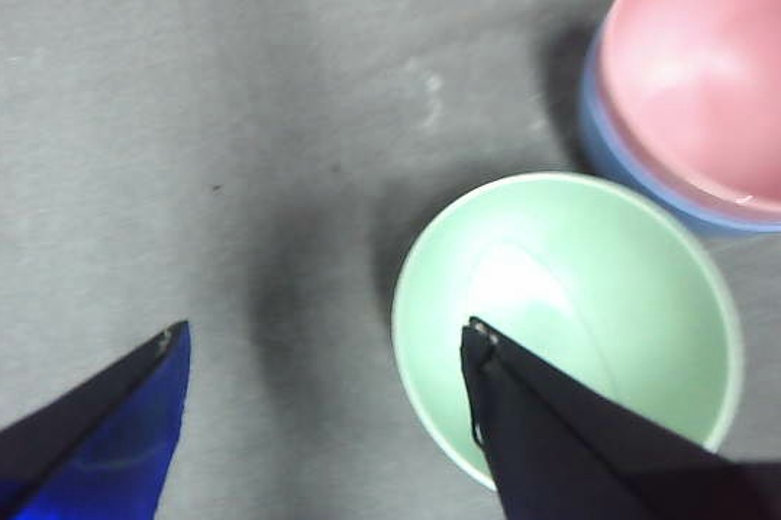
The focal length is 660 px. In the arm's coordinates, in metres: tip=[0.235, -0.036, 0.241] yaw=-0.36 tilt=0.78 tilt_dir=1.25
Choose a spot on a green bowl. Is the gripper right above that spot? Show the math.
Green bowl: pixel (564, 258)
Spot straight below the gripper: (349, 440)
Offset right in the picture ≈ 0.117 m
Offset up in the picture ≈ 0.089 m
Picture right, in the arm's axes = (cos(yaw), sin(yaw)) = (cos(-0.36), sin(-0.36)) = (0.936, -0.352)
Picture up, in the arm's axes = (-sin(yaw), cos(yaw)) = (0.352, 0.936)
Move = offset right × picture right + offset up × picture up = 0.117 × (0.936, -0.352) + 0.089 × (0.352, 0.936) = (0.141, 0.042) m
Target = tip + move = (0.235, -0.036) + (0.141, 0.042) = (0.376, 0.006) m
Length of the move = √(0.141² + 0.042²) = 0.147 m
Lined up (within 0.02 m)? 0.147 ≥ 0.02, so no
